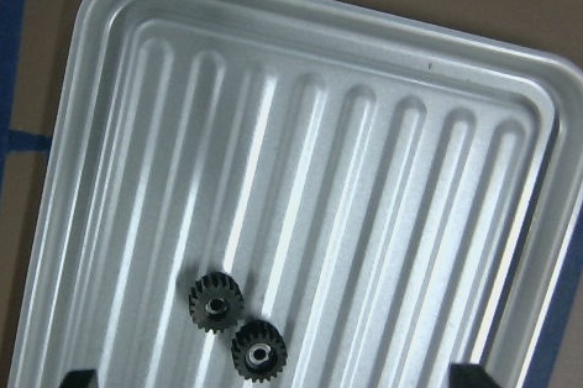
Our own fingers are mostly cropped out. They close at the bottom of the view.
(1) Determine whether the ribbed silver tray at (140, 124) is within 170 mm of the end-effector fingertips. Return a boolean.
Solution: true
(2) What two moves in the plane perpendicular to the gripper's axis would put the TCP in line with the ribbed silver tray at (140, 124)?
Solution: left: 46 mm and up: 69 mm
